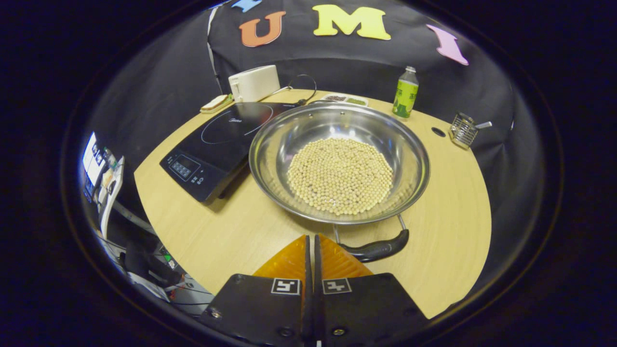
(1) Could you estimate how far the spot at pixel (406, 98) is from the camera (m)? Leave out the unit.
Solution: 0.334
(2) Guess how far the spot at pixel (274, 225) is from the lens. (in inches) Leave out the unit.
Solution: 8.6
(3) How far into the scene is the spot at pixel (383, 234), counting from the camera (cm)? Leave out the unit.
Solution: 19.6
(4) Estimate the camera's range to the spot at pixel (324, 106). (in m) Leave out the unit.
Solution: 0.295
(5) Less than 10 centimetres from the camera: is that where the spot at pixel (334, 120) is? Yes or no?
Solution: no
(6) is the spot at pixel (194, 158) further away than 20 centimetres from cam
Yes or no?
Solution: yes
